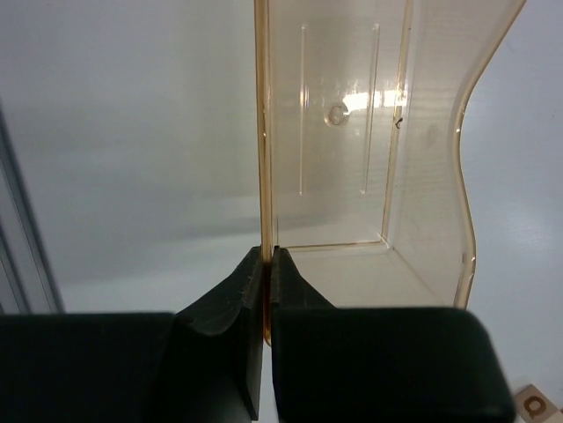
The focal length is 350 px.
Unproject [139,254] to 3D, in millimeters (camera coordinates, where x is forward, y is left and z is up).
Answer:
(215, 91, -26)

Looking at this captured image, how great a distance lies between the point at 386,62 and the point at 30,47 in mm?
182

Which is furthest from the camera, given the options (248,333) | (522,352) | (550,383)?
(550,383)

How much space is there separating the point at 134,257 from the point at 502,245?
26.6 centimetres

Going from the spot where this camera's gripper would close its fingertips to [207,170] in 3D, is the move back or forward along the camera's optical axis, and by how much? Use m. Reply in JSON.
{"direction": "forward", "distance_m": 0.055}

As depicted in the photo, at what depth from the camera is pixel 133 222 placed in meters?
0.207

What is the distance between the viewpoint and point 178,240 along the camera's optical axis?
21.6 cm

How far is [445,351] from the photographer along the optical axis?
0.031m

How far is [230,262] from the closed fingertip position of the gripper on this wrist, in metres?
0.085

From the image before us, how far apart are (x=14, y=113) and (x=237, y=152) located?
11.7 centimetres

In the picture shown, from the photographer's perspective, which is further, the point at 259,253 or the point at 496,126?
the point at 496,126

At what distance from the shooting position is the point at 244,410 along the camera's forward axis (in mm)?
79

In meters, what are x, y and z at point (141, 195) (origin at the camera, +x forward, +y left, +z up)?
(0.203, 0.085, 0.010)

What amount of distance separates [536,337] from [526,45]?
247mm

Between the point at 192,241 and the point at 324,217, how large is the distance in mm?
84

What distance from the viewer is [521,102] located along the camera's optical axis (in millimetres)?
223

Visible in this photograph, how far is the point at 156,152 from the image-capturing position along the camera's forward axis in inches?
7.71

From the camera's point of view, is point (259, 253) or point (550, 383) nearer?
point (259, 253)

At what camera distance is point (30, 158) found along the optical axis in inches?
7.31

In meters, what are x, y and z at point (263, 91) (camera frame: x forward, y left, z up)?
(0.188, 0.012, 0.066)

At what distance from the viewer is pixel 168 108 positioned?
0.189 m

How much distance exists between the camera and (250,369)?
88 mm

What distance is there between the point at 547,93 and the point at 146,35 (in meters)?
0.248

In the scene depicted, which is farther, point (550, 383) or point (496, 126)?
point (550, 383)

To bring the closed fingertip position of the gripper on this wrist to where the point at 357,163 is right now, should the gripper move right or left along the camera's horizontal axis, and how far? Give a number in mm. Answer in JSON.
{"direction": "right", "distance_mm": 48}

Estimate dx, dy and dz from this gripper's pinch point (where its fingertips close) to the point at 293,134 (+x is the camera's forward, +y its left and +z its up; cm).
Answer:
(4.6, -1.2, 6.2)

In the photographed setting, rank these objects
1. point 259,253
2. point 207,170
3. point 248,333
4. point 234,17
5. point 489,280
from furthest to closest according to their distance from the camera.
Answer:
point 489,280 > point 207,170 > point 234,17 > point 259,253 > point 248,333
